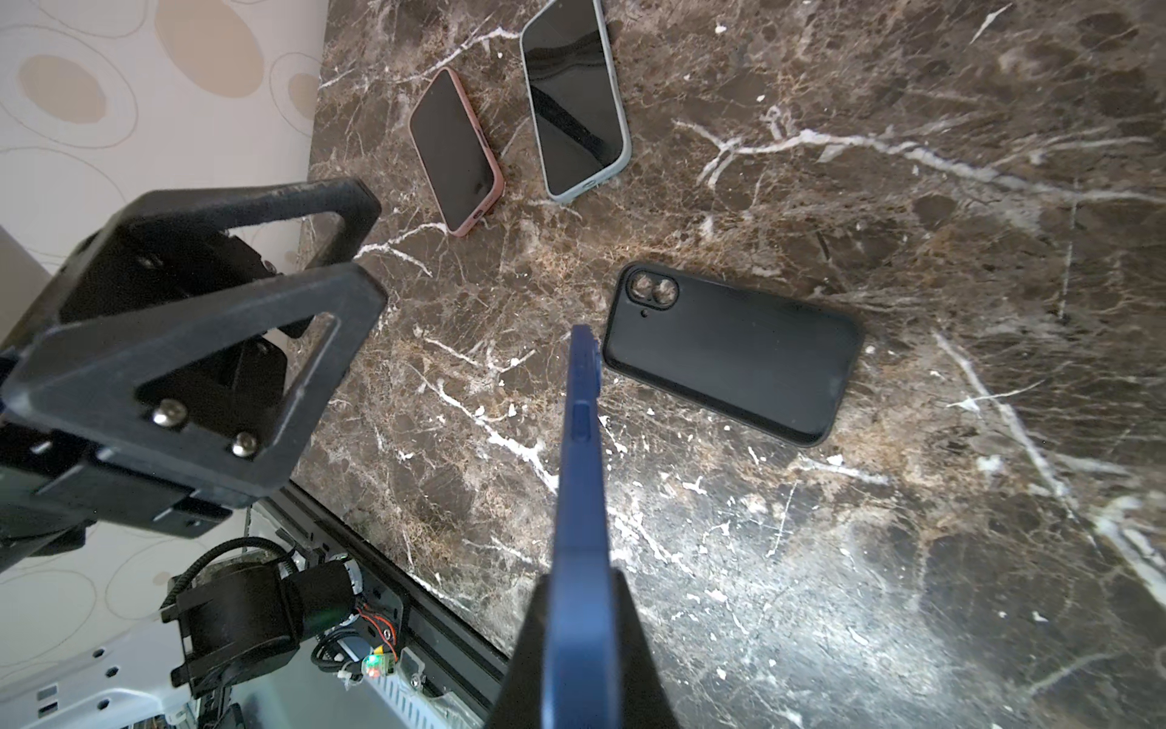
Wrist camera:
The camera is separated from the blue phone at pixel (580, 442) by 3.4 inches.
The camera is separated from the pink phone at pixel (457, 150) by 15.1 inches.
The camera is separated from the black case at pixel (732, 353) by 9.9 inches.
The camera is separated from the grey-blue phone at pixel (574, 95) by 12.3 inches.
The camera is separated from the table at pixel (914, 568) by 8.0 inches.
